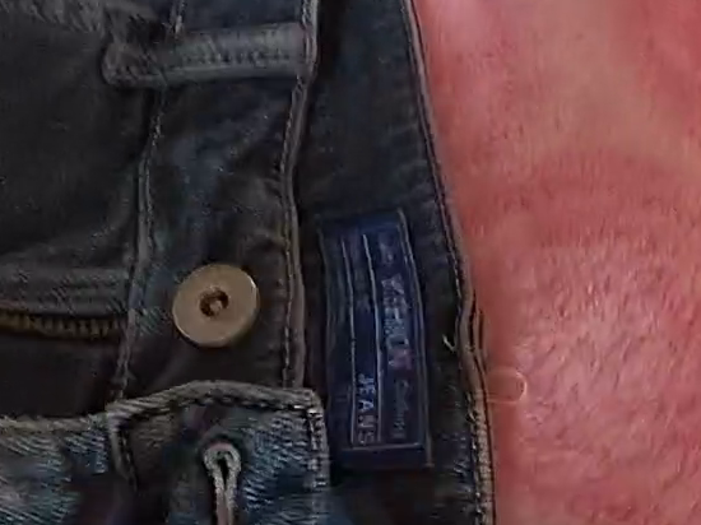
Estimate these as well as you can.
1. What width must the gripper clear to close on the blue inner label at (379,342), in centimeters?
2
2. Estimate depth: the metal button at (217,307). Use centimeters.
19
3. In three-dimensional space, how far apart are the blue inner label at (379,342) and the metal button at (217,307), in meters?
0.03
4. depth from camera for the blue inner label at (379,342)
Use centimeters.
19
